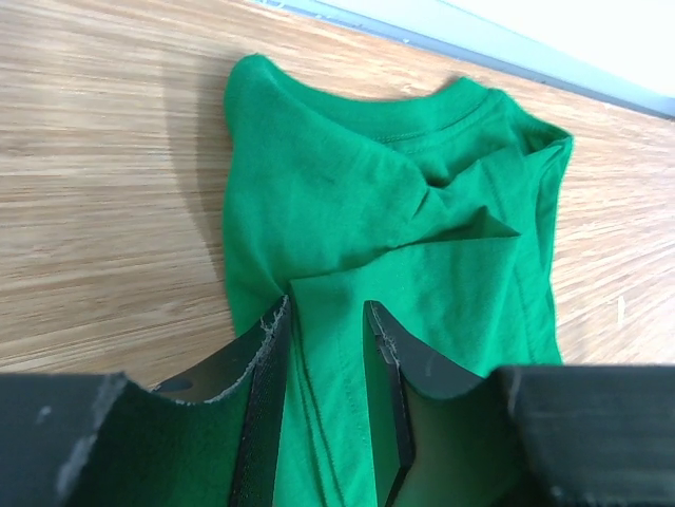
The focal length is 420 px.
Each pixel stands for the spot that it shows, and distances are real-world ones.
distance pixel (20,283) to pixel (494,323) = 0.171m.
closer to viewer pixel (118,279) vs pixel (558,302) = Pixel (118,279).
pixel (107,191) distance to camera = 0.122m.
